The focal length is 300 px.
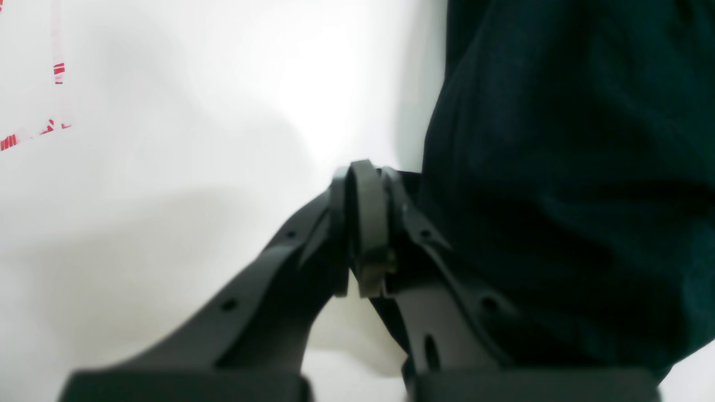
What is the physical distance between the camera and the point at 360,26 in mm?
182

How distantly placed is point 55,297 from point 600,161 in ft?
1.121

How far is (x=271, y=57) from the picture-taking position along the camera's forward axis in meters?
0.189

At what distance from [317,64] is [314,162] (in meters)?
0.060

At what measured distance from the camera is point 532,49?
130 millimetres

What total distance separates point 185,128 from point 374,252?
6.81 inches

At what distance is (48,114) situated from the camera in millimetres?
208

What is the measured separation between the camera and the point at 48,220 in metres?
0.212

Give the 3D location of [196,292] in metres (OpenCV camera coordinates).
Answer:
(-0.111, 0.059, 0.202)

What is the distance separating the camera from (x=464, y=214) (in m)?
0.150

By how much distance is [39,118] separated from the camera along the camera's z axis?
20.9 cm

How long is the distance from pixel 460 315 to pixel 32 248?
0.990ft

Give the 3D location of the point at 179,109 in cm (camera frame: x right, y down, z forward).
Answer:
(-12.1, -6.2, 19.8)

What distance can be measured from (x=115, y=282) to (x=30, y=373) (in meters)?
0.108

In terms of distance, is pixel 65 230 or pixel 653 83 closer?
pixel 653 83

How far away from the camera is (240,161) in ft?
0.639

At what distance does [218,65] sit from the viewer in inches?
7.62

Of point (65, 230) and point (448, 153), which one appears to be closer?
point (448, 153)

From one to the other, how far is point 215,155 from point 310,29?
9.9 centimetres

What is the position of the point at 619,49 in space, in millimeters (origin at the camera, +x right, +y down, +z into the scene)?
(101, -61, 118)
